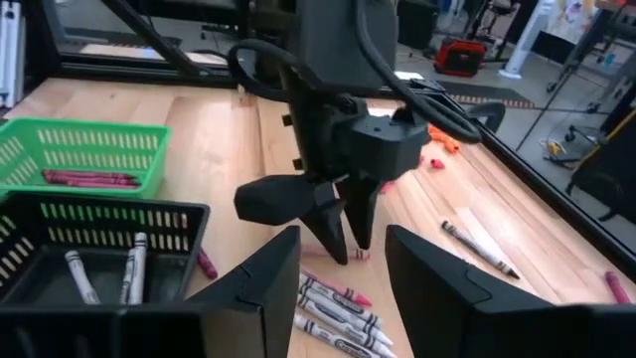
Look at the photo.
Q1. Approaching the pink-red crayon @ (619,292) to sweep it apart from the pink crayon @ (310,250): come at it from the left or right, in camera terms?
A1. left

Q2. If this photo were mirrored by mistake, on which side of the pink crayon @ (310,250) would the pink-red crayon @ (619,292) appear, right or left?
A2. left

